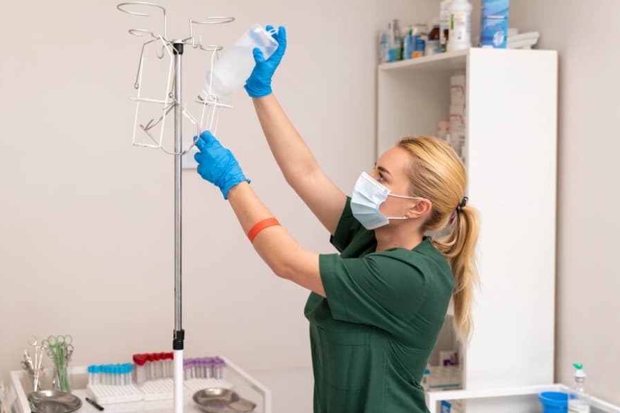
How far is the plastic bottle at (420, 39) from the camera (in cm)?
280.3
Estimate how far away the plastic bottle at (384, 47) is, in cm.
298.0
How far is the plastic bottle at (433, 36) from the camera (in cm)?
274.4
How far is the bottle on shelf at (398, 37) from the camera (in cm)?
292.6
